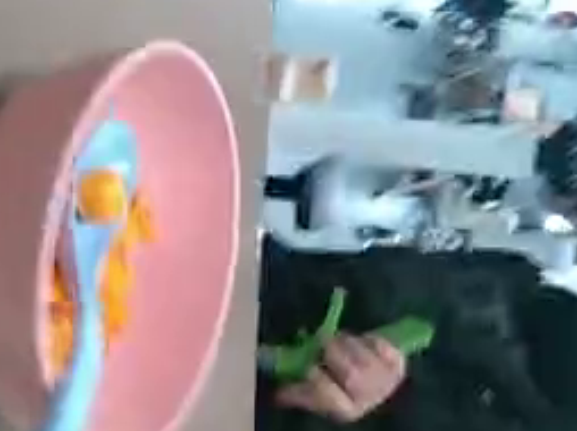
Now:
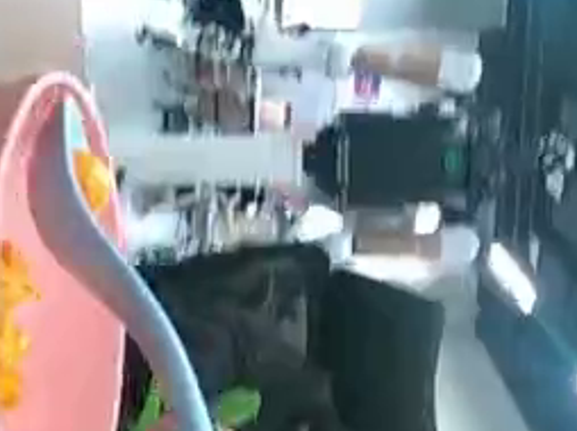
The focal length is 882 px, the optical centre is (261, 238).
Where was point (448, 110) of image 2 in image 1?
out of view
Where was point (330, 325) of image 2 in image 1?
[529, 329]
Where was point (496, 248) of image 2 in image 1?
out of view
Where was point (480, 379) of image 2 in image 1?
out of view
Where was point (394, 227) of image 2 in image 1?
out of view
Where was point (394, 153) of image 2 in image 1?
out of view
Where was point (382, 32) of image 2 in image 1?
out of view
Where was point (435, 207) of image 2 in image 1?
out of view
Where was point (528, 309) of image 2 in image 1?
out of view
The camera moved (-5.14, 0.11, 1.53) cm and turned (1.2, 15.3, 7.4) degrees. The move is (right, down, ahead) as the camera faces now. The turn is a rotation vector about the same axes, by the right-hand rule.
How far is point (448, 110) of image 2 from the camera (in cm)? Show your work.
In image 1: out of view, so can't triangulate
Estimated depth ≈ 207.0 cm
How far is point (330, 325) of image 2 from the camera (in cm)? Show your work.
In image 1: (529, 329)
Lens distortion: small
Without the rotation = (529, 329) rotated by (-1.2, -15.3, -7.4) degrees = (297, 324)
Shift in x = 297 - 330 = -33 px
Pixels from centre = 297 - 261 = 36 px
Depth = (focal length · move right - pixels from centre · move ahead) / shift = (882 · (-5.14) - 36 · 1.53) / (-33) = (-4533.48 - 55.08) / (-33) = -4588.56 / (-33) = 139.0 cm
